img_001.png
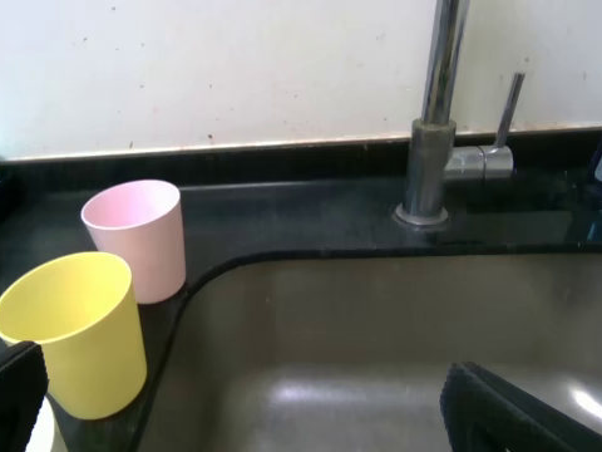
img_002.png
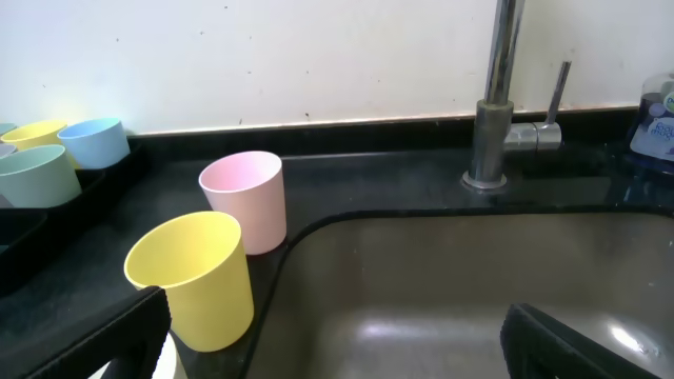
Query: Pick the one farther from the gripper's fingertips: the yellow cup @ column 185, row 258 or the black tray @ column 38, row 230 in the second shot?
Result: black tray
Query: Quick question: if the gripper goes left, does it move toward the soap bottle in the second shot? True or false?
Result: False
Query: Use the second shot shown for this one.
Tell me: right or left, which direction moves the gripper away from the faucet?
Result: left
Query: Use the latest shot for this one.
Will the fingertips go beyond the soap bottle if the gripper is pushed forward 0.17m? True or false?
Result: False
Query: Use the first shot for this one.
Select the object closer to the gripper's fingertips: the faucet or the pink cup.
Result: pink cup
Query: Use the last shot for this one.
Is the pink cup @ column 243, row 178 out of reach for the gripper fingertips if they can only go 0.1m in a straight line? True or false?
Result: True
